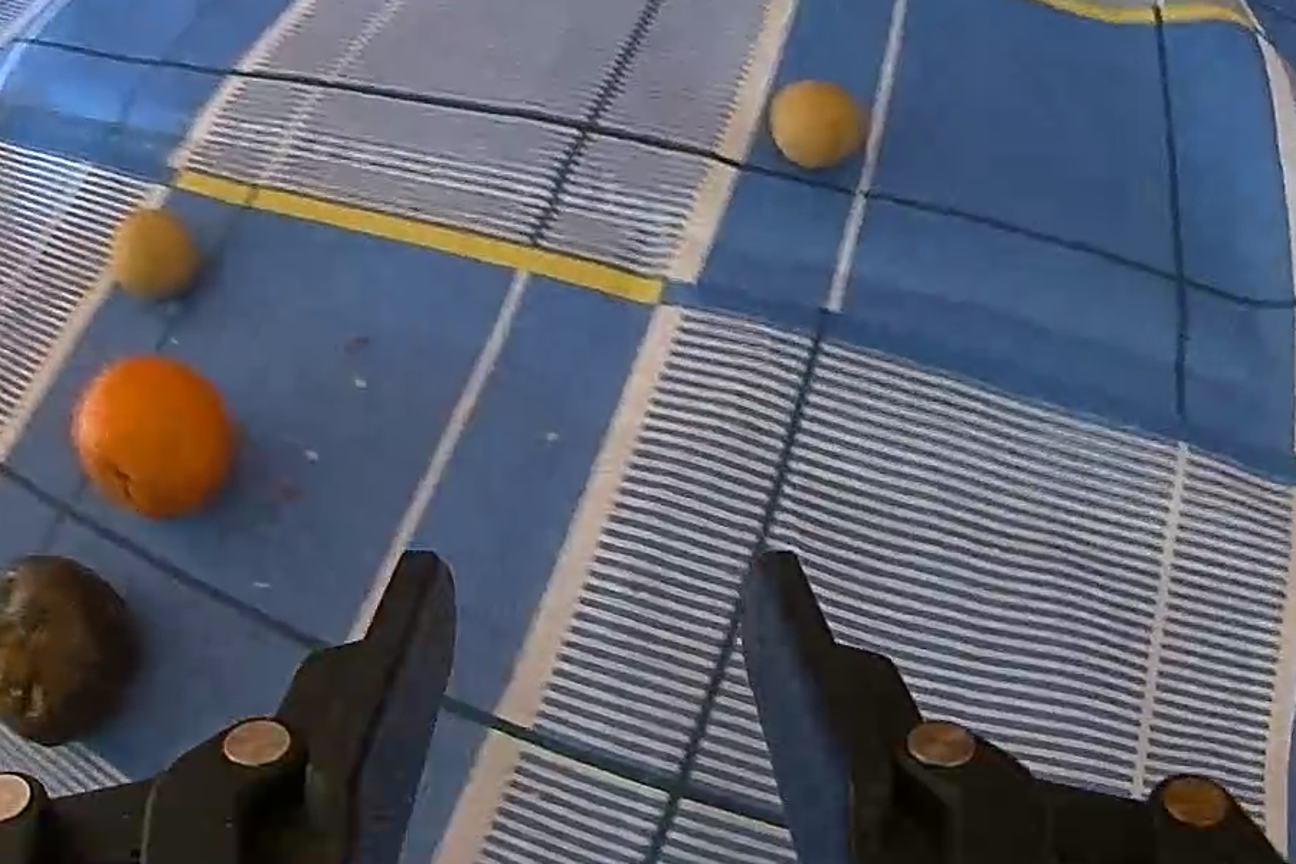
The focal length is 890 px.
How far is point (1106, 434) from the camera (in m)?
0.185
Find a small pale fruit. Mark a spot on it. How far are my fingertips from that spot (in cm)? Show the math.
Where the fingertips would meet: pixel (604, 582), depth ≈ 12.9 cm
Small pale fruit: pixel (811, 121), depth ≈ 22.5 cm
Ahead = object depth - fingertip depth = 22.5 - 12.9 = 9.6 cm
Right of the fingertips ≈ 5.5 cm
Down from the fingertips ≈ -9.4 cm
Straight-line distance = √(ahead² + right² + down²) = √(9.6² + 5.5² + (-9.4)²) = 14.5 cm
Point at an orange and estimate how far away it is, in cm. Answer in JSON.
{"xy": [154, 439], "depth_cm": 18.3}
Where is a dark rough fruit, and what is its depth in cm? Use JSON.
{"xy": [51, 635], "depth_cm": 16.6}
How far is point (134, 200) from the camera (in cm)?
26.3
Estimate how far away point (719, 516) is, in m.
0.189
